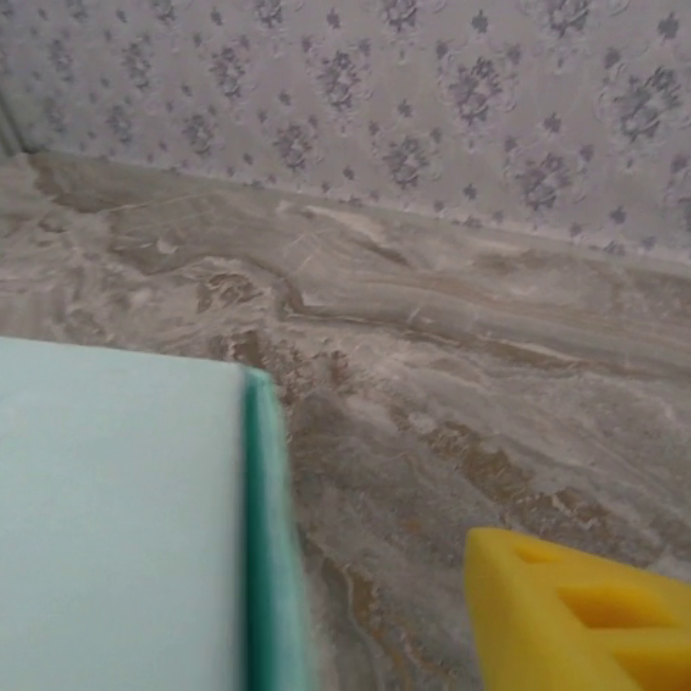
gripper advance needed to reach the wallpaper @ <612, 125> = 34.4 cm
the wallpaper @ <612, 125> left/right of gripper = right
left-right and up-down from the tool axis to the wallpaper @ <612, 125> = right by 19.7 cm, then up by 4.5 cm
